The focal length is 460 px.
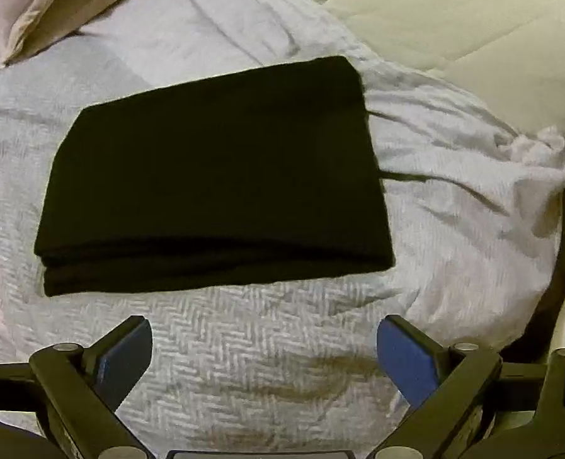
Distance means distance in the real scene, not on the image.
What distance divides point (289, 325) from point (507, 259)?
0.225 meters

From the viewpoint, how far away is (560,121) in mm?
424

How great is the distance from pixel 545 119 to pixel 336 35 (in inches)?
11.44

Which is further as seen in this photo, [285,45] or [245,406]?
[285,45]

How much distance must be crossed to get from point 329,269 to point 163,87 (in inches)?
12.39

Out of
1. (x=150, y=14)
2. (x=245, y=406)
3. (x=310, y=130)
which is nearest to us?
(x=245, y=406)

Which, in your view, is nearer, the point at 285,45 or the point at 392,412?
the point at 392,412

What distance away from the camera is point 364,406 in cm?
40.2

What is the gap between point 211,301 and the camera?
411 millimetres

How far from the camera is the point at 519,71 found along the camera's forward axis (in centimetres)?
44.1

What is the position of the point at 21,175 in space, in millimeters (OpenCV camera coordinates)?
(-348, -69, 544)

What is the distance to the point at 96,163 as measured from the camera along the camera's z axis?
49.4 centimetres

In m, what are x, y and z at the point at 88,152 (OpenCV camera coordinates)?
(-0.229, -0.090, 0.506)

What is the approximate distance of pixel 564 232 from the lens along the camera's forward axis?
0.459 metres

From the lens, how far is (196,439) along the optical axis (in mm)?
352

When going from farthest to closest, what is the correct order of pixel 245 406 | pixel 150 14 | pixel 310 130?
pixel 150 14 > pixel 310 130 > pixel 245 406

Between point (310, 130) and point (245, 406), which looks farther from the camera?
point (310, 130)

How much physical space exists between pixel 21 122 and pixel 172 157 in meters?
0.305

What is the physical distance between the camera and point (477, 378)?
0.078m

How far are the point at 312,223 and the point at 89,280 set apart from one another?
229mm

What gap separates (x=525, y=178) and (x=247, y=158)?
0.288 meters

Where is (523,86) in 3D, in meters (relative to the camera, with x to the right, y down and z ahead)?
(0.269, -0.153, 0.443)

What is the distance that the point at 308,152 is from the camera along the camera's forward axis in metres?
0.490
